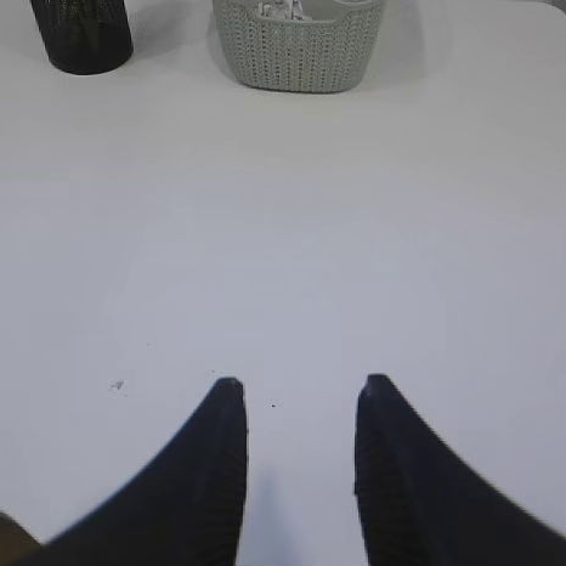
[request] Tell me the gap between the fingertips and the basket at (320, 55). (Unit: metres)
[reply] 0.438
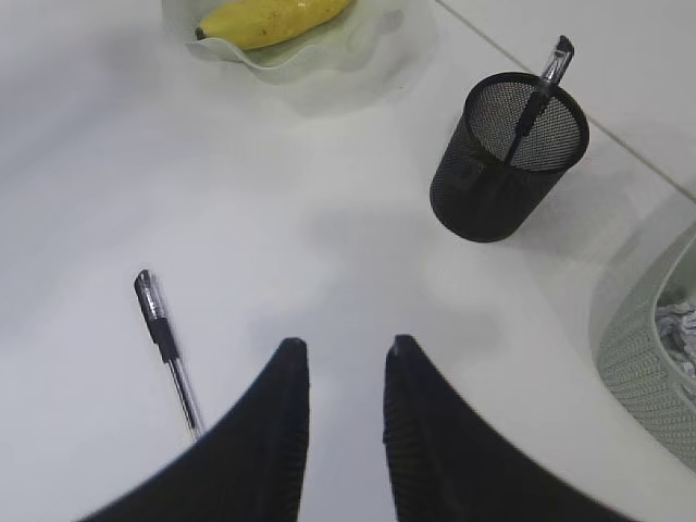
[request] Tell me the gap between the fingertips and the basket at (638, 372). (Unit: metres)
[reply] 0.276
